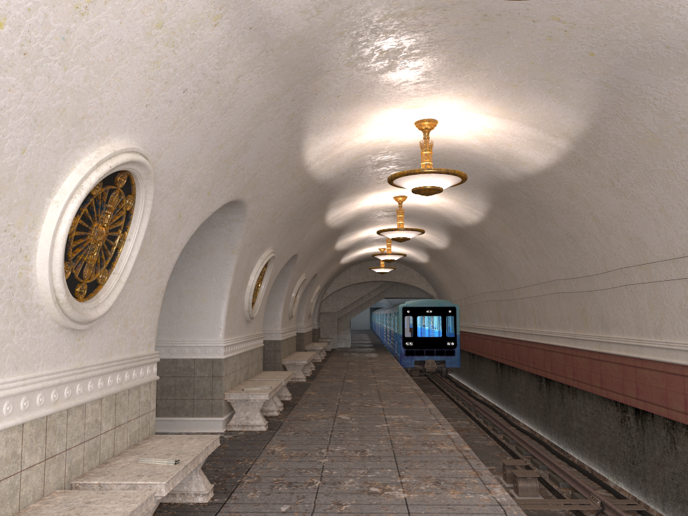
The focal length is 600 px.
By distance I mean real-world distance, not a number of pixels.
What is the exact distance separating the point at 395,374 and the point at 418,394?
390 cm

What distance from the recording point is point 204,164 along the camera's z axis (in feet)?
16.8

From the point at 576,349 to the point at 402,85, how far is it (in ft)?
20.4

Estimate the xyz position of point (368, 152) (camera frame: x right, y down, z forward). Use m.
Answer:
(0.35, -1.53, 8.60)

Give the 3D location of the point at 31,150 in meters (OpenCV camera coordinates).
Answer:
(-1.53, -0.53, 2.91)

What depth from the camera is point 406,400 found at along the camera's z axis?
10830 millimetres

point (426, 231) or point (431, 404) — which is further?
point (426, 231)

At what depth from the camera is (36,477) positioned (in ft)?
11.1

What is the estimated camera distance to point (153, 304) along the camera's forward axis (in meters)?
5.22

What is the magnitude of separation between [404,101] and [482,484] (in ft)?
13.5

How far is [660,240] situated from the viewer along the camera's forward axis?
686cm

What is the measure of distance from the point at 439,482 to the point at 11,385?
3.84m

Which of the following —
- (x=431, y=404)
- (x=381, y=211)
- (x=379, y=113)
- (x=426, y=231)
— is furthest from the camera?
(x=426, y=231)

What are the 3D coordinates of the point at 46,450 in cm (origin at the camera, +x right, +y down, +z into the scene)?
(-175, 113, 350)

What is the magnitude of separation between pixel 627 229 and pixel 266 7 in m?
5.54

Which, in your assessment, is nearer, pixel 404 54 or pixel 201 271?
pixel 404 54

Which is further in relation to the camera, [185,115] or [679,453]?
[679,453]

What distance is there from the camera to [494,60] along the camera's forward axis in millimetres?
5737

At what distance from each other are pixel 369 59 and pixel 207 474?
4265 mm

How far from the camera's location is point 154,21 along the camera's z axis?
10.5 feet

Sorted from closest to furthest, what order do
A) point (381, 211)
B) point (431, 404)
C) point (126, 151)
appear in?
point (126, 151)
point (431, 404)
point (381, 211)

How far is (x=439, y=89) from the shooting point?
21.4 feet

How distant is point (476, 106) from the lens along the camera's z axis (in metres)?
6.96
